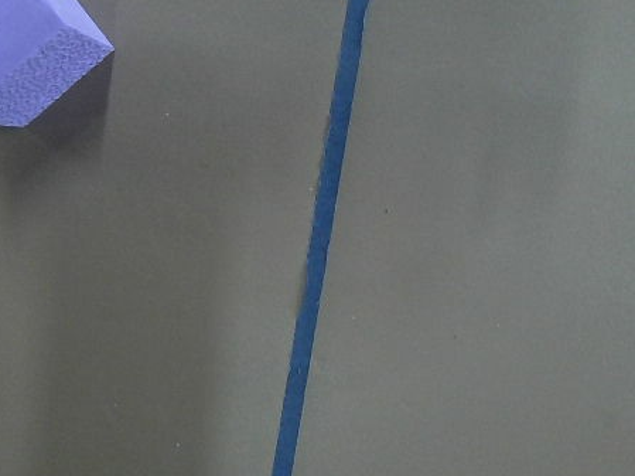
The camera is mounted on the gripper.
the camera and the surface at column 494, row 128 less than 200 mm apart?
No
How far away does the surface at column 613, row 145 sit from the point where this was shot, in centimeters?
31.5 cm
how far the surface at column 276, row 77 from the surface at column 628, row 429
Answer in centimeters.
24.8 cm
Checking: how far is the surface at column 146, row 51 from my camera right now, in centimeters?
31.3 cm
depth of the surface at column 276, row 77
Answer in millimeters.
313 mm
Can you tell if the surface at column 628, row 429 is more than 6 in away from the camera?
Yes
